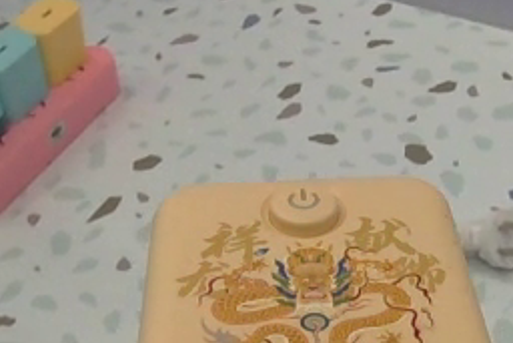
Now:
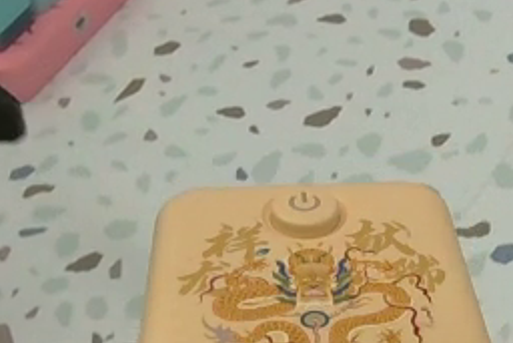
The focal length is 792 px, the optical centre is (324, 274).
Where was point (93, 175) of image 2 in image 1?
[58, 308]
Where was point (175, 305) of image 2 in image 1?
moved
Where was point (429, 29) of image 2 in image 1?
[426, 156]
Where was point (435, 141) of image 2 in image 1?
hidden
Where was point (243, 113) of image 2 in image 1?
hidden
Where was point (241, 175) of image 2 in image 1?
hidden
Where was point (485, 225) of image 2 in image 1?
out of view
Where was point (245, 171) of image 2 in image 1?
hidden
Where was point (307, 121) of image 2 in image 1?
hidden
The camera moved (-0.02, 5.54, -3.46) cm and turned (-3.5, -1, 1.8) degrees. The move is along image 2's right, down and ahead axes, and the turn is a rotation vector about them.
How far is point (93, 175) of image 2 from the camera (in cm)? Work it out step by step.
In image 1: (58, 308)
Lens distortion: small
Corrected for the turn = (58, 308) rotated by (3.5, 1, -1.8) degrees = (74, 268)
Disparity in y = 268 − 175 = 93 px
Pixels from centre = 268 − 274 = -6 px
Depth = (focal length × move down − pixels from centre × move ahead) ÷ disparity = (792 × 5.54 − (-6) × (-3.46)) ÷ 93 = (4387.68 − 20.76) ÷ 93 = 4366.92 ÷ 93 = 47.0 cm
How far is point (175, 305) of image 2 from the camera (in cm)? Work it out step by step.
In image 1: it moved, so can't triangulate
Estimated depth ≈ 12.7 cm
